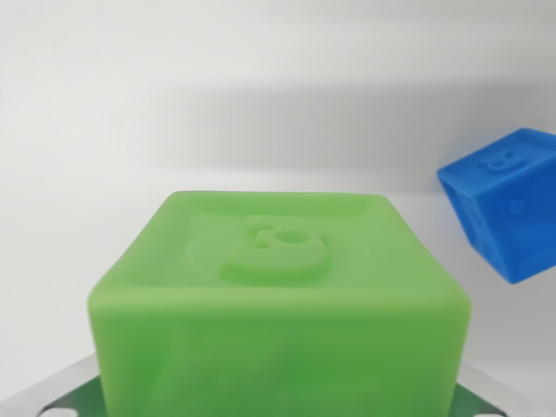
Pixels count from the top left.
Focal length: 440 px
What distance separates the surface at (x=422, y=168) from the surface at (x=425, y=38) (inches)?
2.8 inches
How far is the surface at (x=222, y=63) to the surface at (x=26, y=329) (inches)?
8.4 inches
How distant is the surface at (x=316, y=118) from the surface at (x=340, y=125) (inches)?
0.6 inches
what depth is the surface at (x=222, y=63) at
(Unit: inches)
9.6 inches
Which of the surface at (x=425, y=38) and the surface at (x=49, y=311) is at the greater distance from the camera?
The surface at (x=49, y=311)
